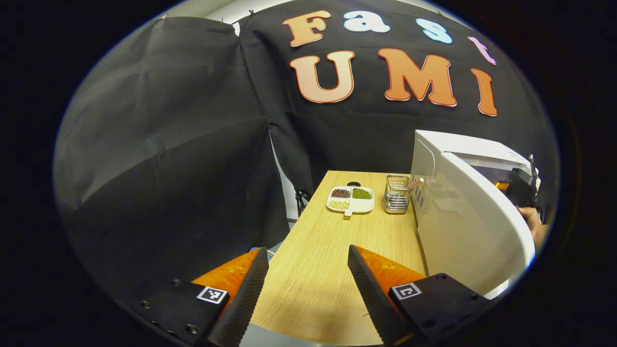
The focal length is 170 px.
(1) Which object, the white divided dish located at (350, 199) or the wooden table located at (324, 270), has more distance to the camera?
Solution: the white divided dish
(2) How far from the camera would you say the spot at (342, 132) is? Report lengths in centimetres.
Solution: 79.8cm
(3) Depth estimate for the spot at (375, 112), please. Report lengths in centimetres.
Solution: 68.1cm
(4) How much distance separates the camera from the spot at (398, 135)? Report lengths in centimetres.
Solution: 69.4cm
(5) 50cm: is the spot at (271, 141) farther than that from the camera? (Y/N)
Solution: Y
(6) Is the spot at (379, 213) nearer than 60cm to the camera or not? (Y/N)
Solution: Y
